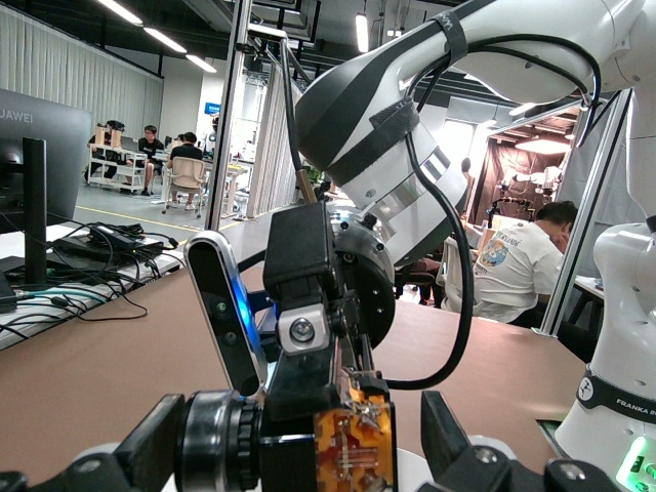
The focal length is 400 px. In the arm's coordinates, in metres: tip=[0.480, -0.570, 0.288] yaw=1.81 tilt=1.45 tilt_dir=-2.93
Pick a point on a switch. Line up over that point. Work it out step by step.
Switch: at (353, 441)
Spot straight below the gripper: (306, 400)
Offset right in the picture ≈ 0.018 m
Offset up in the picture ≈ -0.023 m
Picture right, in the arm's axes = (cos(yaw), sin(yaw)) = (cos(1.81), sin(1.81)) = (-0.237, 0.972)
Picture up, in the arm's axes = (-sin(yaw), cos(yaw)) = (-0.972, -0.237)
Move = offset right × picture right + offset up × picture up = 0.018 × (-0.237, 0.972) + (-0.023) × (-0.972, -0.237) = (0.018, 0.023) m
New position = tip + move = (0.480, -0.570) + (0.018, 0.023) = (0.498, -0.547) m
Distance to move = √(0.018² + 0.023²) = 0.029 m
Lined up before moving (within 0.02 m)? 0.029 ≥ 0.02, so no
